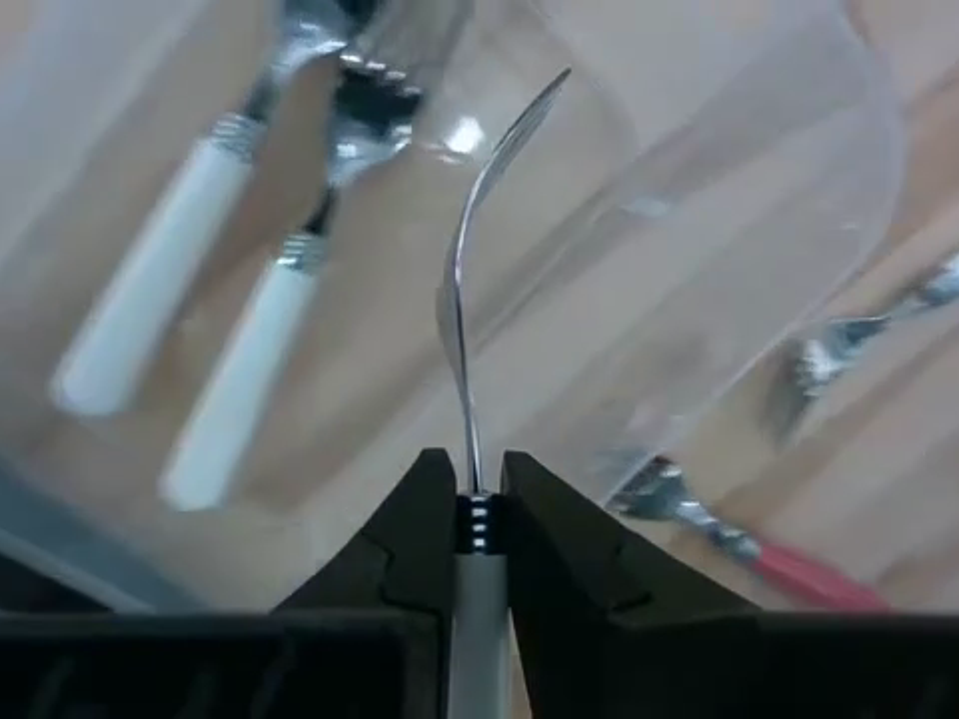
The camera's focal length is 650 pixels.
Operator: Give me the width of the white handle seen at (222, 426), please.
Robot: 1.7 centimeters
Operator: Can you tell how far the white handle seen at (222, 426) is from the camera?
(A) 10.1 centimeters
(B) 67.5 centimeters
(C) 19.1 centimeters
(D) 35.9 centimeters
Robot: (C) 19.1 centimeters
